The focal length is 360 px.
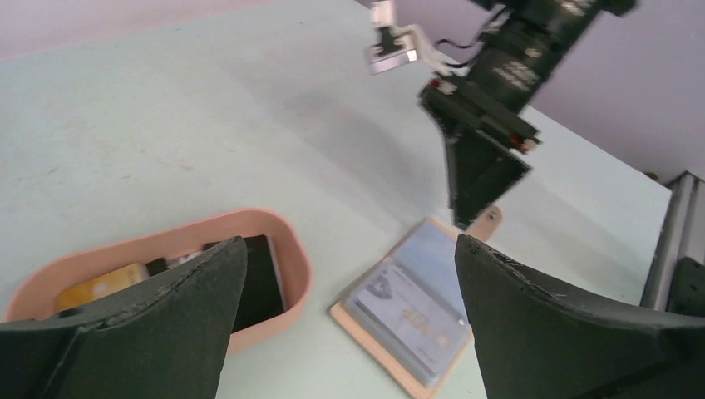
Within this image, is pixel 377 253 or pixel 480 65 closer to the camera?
pixel 480 65

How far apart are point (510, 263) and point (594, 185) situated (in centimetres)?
47.9

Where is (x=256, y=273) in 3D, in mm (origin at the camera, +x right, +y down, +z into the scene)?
(-82, 60, 298)

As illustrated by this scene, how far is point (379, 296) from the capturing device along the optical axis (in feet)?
1.008

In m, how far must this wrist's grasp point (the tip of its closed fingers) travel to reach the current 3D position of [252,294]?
0.168

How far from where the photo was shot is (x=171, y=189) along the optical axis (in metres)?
0.350

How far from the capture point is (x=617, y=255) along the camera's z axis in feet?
1.361

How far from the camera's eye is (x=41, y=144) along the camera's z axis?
1.154ft

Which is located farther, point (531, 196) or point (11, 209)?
point (531, 196)

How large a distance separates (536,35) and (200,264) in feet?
0.884

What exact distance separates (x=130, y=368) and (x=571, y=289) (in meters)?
0.101

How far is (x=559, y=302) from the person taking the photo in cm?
7.8

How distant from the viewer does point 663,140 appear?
0.561 m

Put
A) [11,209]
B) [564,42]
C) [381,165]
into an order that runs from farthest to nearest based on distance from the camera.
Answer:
[381,165] → [11,209] → [564,42]

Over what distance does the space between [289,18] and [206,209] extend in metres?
0.423

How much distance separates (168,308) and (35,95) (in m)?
0.456

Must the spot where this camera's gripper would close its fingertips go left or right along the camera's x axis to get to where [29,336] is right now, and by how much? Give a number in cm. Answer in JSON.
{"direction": "left", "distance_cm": 4.4}

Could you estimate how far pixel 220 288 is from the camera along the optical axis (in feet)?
0.389

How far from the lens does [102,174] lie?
13.53 inches

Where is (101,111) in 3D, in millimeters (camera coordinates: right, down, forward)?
(-281, -99, 394)

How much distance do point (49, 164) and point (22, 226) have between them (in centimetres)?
7.3

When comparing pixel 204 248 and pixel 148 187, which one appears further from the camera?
pixel 148 187

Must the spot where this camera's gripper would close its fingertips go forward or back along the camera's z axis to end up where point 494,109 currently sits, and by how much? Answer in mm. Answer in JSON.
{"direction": "forward", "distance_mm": 106}

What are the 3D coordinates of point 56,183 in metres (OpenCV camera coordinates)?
(-0.277, -0.016, 0.328)

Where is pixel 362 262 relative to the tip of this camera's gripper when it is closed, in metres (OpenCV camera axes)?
(0.010, 0.041, 0.191)

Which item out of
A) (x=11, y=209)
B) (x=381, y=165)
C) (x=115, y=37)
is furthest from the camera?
(x=115, y=37)

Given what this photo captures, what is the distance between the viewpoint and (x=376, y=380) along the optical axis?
0.277m
